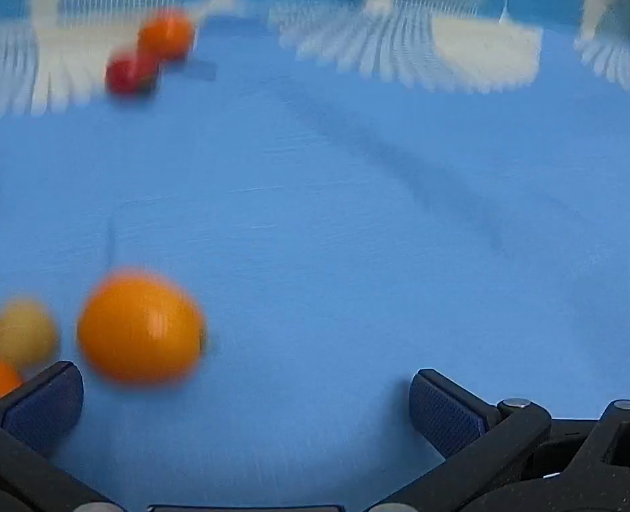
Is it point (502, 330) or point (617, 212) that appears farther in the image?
point (617, 212)

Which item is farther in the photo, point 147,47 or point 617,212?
point 147,47

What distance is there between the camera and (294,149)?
248 millimetres

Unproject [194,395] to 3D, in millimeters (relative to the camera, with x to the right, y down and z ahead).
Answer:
(-36, 43, 147)

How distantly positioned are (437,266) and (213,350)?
0.096 metres

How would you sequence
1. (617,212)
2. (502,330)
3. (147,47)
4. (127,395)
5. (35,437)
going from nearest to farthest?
(35,437) → (127,395) → (502,330) → (617,212) → (147,47)

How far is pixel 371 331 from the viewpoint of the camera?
0.173 metres

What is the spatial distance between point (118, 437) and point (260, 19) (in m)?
0.342

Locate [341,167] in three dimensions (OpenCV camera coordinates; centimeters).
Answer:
(1.3, -4.3, 24.1)

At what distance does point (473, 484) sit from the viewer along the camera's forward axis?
0.067m

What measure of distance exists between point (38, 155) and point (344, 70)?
0.203 meters

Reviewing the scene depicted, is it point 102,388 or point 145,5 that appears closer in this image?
point 102,388

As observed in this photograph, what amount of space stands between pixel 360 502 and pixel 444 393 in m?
0.042

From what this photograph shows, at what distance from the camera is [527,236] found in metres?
0.220

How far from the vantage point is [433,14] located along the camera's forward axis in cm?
42.6

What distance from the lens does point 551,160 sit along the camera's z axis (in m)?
0.274

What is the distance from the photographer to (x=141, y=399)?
143 millimetres

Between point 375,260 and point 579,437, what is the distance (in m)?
0.123

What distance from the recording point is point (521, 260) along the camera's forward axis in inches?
8.20

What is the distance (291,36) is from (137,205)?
21.5cm

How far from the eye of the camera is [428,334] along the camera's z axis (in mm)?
174

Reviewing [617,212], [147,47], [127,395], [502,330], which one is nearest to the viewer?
[127,395]

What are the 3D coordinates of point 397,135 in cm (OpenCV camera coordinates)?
(4.6, -6.6, 26.9)
